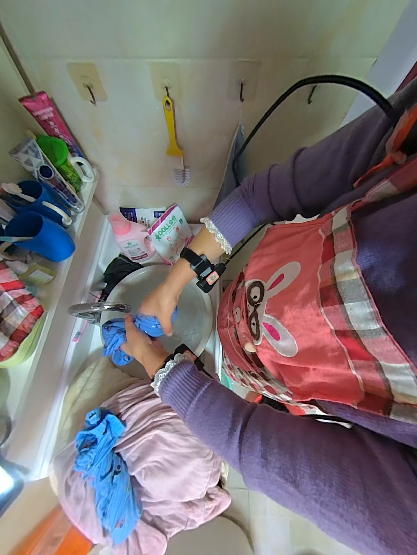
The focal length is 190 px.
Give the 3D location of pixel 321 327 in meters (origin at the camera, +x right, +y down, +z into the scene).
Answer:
(0.106, 0.048, 0.179)

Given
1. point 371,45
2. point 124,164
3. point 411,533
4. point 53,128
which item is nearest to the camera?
point 411,533

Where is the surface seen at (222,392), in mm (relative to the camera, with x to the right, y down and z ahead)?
(22, 186, 308)

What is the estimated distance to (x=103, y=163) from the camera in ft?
1.82

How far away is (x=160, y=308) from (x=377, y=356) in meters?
0.33

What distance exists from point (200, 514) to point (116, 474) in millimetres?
194

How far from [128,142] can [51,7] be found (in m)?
0.23

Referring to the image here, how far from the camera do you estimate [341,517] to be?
6.18 inches

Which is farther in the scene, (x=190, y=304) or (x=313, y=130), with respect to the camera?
(x=190, y=304)

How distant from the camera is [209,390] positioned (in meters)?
0.31

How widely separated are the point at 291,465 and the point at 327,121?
2.162ft

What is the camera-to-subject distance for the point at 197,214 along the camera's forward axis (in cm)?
77.4

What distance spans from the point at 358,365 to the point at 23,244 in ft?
1.72

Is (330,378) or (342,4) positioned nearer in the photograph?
(330,378)

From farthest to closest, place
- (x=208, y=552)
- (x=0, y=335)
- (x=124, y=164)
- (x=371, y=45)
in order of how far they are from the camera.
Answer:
(x=208, y=552) → (x=124, y=164) → (x=371, y=45) → (x=0, y=335)

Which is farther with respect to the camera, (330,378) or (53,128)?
(53,128)

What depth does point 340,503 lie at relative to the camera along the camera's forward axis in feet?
0.52

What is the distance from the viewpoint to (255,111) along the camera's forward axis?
1.466 ft

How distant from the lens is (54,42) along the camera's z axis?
13.96 inches

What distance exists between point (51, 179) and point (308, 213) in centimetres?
50.4

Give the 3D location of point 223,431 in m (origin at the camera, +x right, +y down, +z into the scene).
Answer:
(0.021, 0.210, 0.260)

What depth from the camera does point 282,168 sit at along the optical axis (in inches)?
11.39

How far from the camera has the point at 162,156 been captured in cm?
59.0
